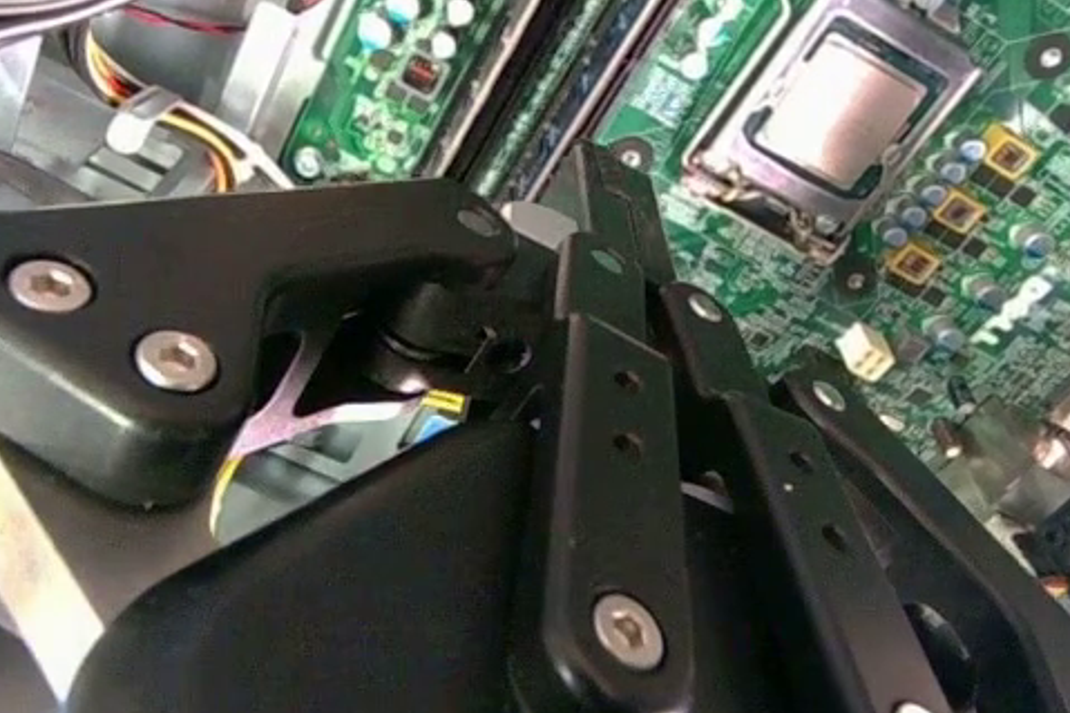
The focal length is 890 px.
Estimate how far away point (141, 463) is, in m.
0.070
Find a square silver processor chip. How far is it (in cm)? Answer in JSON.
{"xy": [845, 101], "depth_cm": 21.8}
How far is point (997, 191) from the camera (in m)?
0.235
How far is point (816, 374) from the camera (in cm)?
12.9
